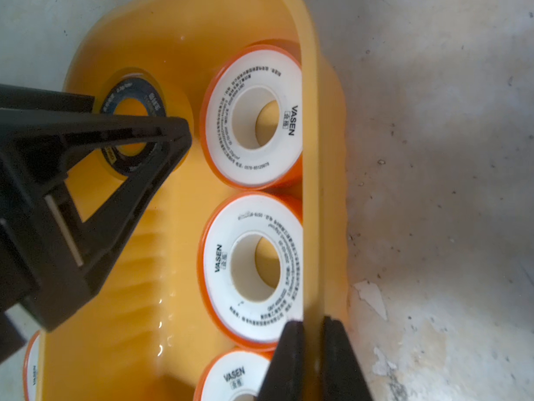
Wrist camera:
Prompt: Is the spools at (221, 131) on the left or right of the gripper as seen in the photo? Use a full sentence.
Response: To grasp the spools, the jaws have to slide left.

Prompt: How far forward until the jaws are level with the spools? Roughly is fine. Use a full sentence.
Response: Measured along the approach axis, the fingertips are short of the spools by 0.07 m.

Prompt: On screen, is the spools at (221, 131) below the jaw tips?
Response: No.

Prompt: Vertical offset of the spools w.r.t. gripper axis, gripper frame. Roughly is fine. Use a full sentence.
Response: In the end effector frame, the vertical misalignment between the approach axis and the spools is 0.04 m up.

